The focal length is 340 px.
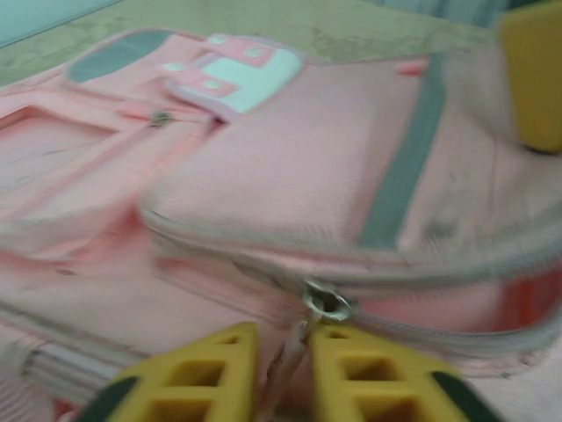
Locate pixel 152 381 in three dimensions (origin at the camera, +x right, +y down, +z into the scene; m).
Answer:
(-0.023, 0.032, 0.063)

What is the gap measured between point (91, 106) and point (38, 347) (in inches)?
6.46

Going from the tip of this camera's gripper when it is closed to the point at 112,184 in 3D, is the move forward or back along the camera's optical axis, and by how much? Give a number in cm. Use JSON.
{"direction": "forward", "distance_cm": 6.2}

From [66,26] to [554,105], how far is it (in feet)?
1.935

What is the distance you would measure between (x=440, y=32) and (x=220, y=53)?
40.8 cm

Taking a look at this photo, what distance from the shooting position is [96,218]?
0.463 ft

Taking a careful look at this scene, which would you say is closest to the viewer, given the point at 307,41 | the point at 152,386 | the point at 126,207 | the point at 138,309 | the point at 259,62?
the point at 152,386

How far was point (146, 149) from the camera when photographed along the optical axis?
0.588 ft

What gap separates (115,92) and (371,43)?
0.378 m

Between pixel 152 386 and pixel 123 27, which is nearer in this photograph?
pixel 152 386

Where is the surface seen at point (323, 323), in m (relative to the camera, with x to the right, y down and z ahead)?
(0.012, 0.029, 0.086)

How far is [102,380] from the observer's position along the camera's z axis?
101 millimetres

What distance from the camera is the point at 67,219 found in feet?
0.452

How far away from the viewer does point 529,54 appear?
0.094 metres

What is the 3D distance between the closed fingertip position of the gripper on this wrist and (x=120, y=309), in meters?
0.058

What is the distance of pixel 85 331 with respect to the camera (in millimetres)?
109

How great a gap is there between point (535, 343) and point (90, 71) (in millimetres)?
294

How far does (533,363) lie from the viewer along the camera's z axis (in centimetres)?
9.0

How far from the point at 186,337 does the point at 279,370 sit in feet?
0.117

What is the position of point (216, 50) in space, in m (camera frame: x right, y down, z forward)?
(-0.047, -0.123, 0.265)

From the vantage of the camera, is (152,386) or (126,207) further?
(126,207)

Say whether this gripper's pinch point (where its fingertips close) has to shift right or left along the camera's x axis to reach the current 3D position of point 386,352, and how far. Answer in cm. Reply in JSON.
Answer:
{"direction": "right", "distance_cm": 2.2}

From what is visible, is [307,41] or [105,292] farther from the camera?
[307,41]

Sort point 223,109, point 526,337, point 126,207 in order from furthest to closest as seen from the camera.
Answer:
point 223,109 → point 126,207 → point 526,337

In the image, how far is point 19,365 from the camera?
107 millimetres

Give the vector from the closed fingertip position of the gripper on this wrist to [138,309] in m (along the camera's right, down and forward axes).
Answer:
(-0.048, -0.001, 0.021)

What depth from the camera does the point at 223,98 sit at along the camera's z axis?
222 mm
